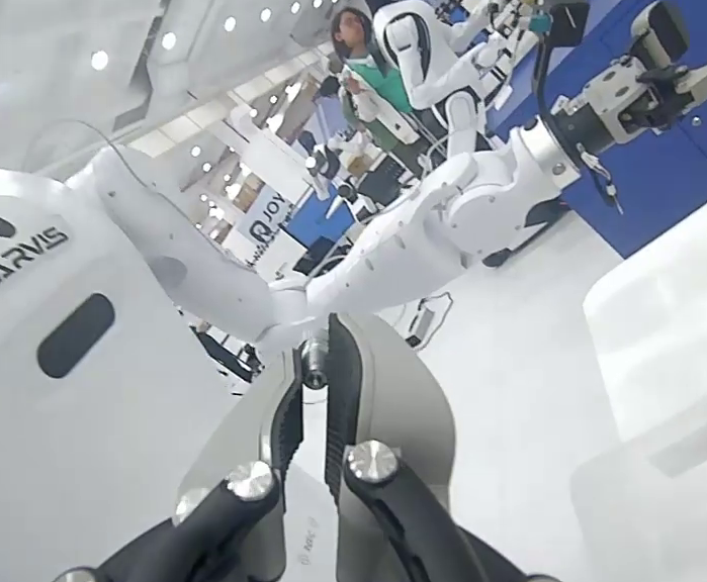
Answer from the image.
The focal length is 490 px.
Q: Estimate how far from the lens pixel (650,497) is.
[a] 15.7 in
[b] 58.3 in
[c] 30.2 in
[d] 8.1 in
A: a
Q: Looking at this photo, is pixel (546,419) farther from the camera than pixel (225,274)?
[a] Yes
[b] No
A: a
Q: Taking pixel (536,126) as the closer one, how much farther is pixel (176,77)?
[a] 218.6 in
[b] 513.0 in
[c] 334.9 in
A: a
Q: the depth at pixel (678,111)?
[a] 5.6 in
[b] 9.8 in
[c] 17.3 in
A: c
